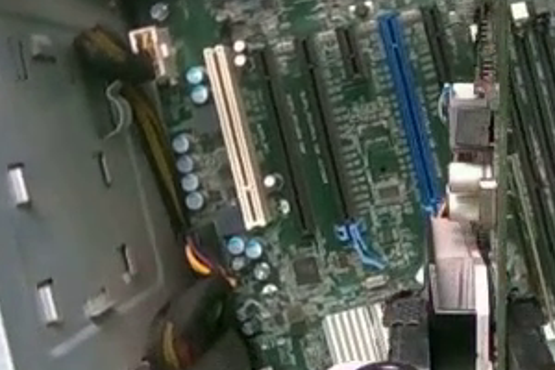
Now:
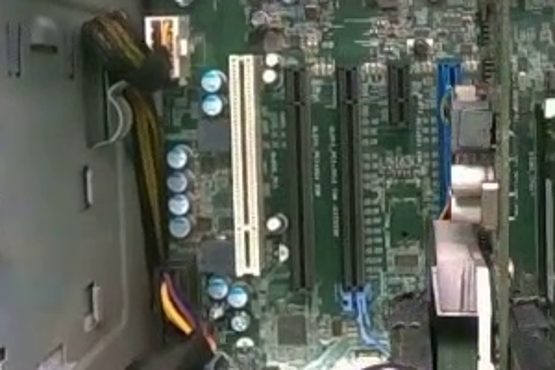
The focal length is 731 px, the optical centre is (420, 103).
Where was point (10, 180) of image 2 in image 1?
[34, 155]
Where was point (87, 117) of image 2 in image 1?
[94, 115]
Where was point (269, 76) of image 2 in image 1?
[240, 60]
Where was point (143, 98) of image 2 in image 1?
[140, 97]
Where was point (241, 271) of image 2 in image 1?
[250, 224]
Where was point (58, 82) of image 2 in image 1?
[61, 85]
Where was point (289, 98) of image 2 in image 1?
[261, 76]
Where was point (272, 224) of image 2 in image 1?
[268, 181]
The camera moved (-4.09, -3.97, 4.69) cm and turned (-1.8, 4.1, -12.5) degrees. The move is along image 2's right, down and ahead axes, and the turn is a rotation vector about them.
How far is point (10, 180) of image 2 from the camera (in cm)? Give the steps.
Same point in image 1: (34, 155)
Lens distortion: small
Corrected for the turn = (34, 155) rotated by (1.8, -4.1, 12.5) degrees = (-35, 40)
Shift in y = 40 - 180 = -140 px
Pixels from centre = 40 - 103 = -63 px
Depth = (focal length · move down - pixels from centre · move ahead) / shift = (731 · (-3.97) - (-63) · 4.69) / (-140) = (-2902.07 - (-295.47)) / (-140) = -2606.6 / (-140) = 18.6 cm
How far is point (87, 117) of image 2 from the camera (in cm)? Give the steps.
Same point in image 1: (94, 115)
Lens distortion: small
Corrected for the turn = (94, 115) rotated by (1.8, -4.1, 12.5) degrees = (37, 13)
Shift in y = 13 - 117 = -104 px
Pixels from centre = 13 - 103 = -90 px
Depth = (focal length · move down - pixels from centre · move ahead) / shift = (731 · (-3.97) - (-90) · 4.69) / (-104) = (-2902.07 - (-422.1)) / (-104) = -2479.97 / (-104) = 23.8 cm
